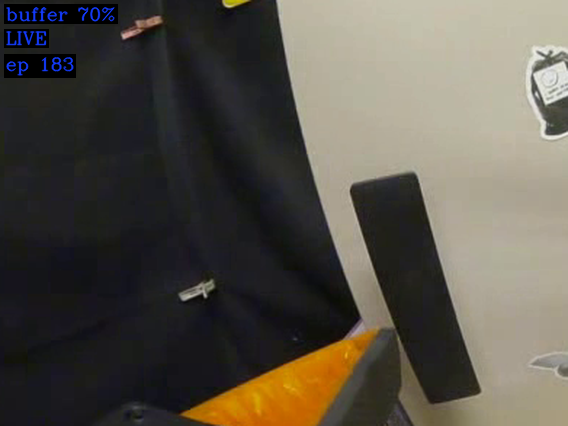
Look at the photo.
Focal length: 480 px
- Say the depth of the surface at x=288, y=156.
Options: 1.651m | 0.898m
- 0.898m
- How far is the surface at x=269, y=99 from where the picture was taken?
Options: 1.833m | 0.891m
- 0.891m
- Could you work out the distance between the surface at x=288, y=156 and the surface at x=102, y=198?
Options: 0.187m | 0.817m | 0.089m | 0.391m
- 0.391m
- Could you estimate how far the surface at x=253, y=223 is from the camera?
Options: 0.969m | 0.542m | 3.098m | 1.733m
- 0.969m
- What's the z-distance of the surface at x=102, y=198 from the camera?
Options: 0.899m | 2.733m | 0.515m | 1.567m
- 0.899m
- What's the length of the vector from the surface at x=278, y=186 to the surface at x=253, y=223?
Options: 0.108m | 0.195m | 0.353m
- 0.108m
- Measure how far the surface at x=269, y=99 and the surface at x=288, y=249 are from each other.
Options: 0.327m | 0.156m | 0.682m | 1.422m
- 0.327m
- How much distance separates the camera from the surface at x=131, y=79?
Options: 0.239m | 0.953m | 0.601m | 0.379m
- 0.953m
